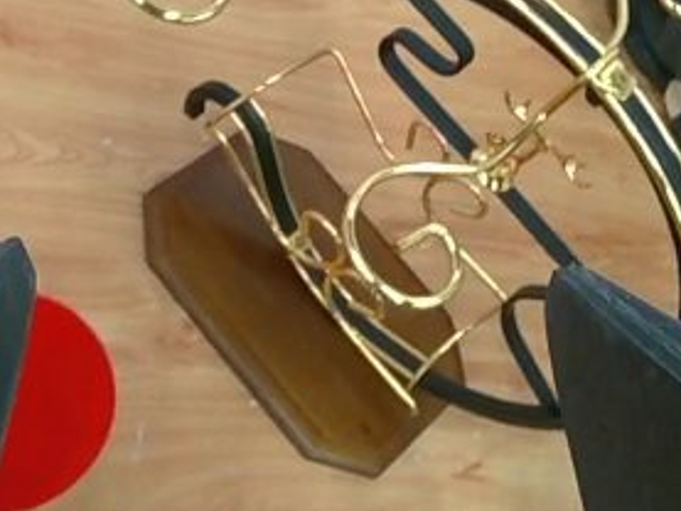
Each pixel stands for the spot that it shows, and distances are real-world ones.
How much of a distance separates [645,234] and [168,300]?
38.2cm

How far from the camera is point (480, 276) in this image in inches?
24.92

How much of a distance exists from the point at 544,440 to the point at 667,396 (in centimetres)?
55.2

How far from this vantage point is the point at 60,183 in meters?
0.57

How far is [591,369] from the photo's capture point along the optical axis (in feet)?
0.43

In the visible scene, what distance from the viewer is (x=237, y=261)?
58.4 cm

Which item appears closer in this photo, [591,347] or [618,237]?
[591,347]

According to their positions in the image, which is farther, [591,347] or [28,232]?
[28,232]

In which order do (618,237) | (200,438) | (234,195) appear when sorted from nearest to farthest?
(200,438), (234,195), (618,237)

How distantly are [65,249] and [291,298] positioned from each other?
138mm

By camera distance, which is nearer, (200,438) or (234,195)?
(200,438)

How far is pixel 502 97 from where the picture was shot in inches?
29.29

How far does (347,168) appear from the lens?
2.159 feet

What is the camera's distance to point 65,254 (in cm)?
55.3

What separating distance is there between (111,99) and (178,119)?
45 mm

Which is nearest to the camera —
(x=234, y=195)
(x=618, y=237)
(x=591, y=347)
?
(x=591, y=347)

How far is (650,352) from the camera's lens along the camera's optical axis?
0.11 metres

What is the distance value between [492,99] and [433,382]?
267mm

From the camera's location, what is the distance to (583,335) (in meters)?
0.14

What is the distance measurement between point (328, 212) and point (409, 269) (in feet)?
0.21

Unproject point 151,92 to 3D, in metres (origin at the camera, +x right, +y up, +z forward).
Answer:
(-0.124, 0.107, 0.617)

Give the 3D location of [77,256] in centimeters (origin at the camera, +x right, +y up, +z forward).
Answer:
(-15.4, 0.0, 55.6)

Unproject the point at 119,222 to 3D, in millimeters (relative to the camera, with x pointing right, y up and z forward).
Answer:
(-133, 21, 574)
